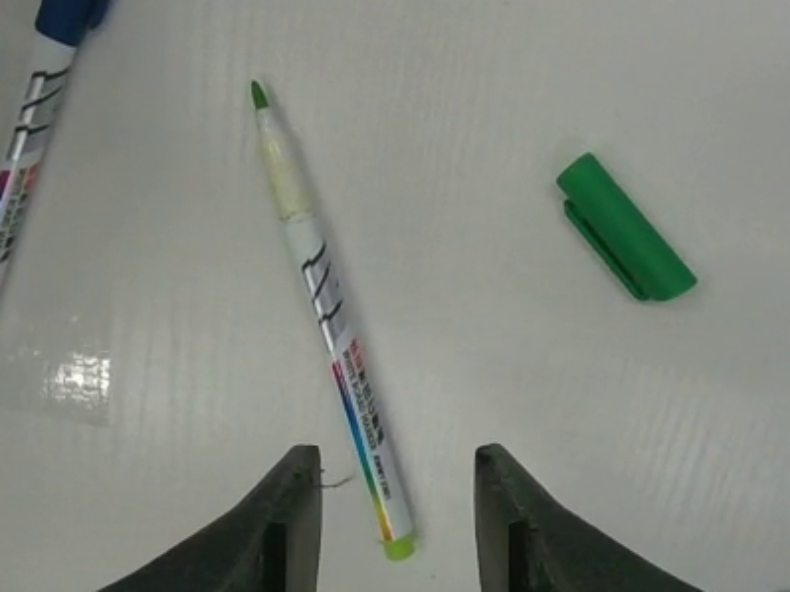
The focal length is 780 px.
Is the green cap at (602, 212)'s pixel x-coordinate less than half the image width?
no
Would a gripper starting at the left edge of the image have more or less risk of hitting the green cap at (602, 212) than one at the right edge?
less
